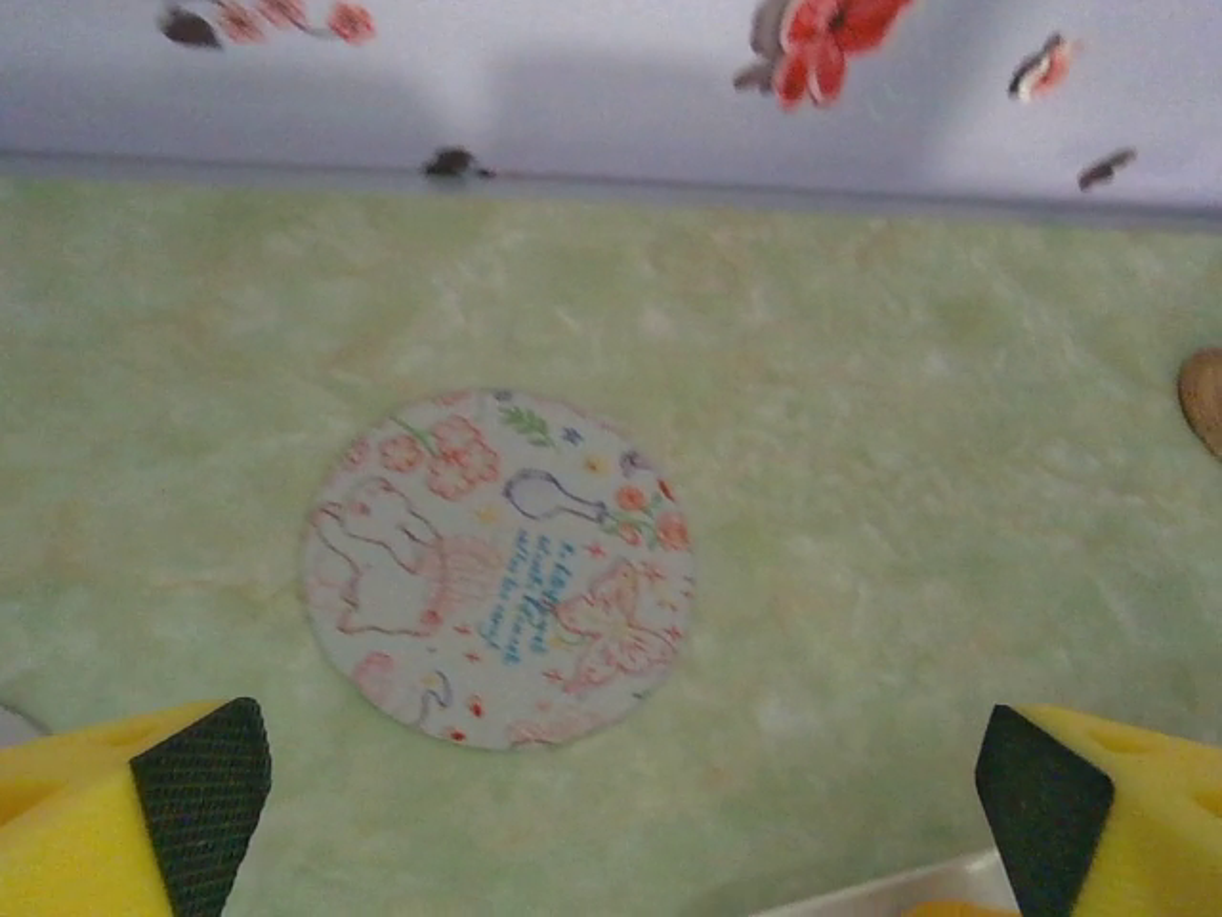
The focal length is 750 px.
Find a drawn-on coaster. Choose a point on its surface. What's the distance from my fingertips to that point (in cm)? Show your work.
Where the fingertips would meet: at (619, 692), depth ~ 9.5 cm
Drawn-on coaster: at (499, 558), depth ~ 35.4 cm
Ahead = object depth - fingertip depth = 35.4 - 9.5 = 25.9 cm
Right of the fingertips ~ -5.4 cm
Down from the fingertips ~ 1.8 cm
Straight-line distance = sqrt(ahead**2 + right**2 + down**2) = sqrt(25.9**2 + (-5.4)**2 + 1.8**2) = 26.5 cm
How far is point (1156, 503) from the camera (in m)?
0.47
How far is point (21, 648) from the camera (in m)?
0.29
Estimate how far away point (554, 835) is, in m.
0.31
